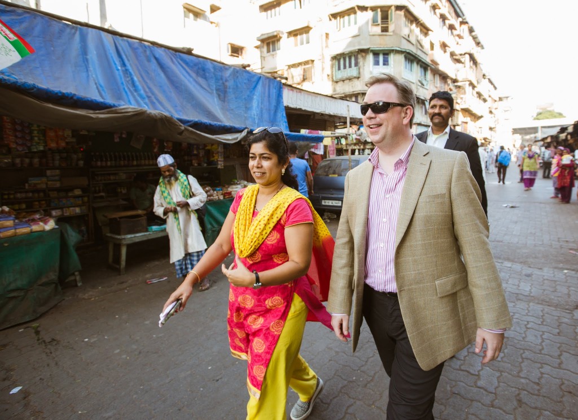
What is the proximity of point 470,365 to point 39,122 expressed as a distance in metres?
5.94

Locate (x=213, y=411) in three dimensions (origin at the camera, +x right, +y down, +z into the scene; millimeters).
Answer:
(-554, 1471, 2504)

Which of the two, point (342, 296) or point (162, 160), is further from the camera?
point (162, 160)

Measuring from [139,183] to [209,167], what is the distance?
2140 millimetres

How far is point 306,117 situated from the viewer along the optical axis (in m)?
12.6

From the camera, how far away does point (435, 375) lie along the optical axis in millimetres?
1604

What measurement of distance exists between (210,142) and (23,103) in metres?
2.93

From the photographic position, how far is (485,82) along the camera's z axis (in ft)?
224

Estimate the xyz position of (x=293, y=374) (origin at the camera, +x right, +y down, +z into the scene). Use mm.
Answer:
(32, 1082, 2260)

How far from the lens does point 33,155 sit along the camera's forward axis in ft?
22.5

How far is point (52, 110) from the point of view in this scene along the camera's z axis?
425 centimetres

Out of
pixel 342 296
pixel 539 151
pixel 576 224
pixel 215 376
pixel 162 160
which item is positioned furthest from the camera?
pixel 539 151

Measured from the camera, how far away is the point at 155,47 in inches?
257

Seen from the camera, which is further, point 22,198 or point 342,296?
point 22,198

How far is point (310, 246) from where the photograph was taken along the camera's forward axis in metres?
1.88

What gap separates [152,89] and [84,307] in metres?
3.81

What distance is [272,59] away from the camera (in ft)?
108

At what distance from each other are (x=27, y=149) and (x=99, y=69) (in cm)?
177

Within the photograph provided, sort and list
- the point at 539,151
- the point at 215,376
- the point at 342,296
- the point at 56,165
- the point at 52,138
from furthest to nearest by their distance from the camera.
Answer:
the point at 539,151
the point at 56,165
the point at 52,138
the point at 215,376
the point at 342,296

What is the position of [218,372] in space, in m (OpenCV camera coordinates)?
(-0.62, 1.42, 3.00)

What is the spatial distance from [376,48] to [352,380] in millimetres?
31582

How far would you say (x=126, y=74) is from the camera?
5832 mm

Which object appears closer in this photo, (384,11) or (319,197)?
(319,197)
